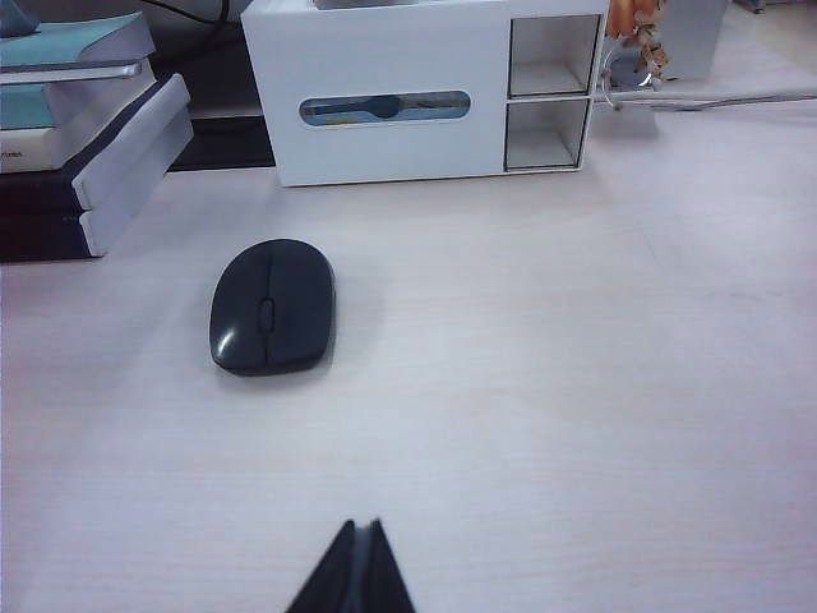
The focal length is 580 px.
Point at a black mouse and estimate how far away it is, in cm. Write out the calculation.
Location: (273, 300)
Opposite edges: (212, 307), (333, 307)
Apparent size = 333 − 212 = 121 px
True size ≈ 6.1 cm
Distance = focal length × true size / apparent size = 580 × 6.1 / 121 = 29.2 cm
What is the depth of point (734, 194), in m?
0.402
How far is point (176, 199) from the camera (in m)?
0.443
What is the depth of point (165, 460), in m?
0.252
